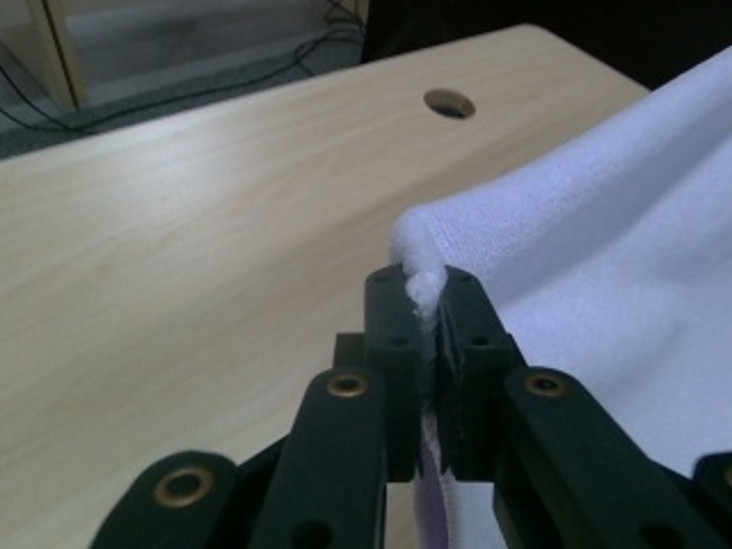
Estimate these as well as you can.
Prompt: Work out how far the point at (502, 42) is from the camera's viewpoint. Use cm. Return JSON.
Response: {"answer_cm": 55.8}

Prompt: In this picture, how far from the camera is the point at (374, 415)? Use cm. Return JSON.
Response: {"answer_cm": 6.5}

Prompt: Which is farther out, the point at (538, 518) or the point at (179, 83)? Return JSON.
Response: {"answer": "point at (179, 83)"}

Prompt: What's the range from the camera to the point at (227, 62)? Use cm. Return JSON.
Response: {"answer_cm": 163.3}

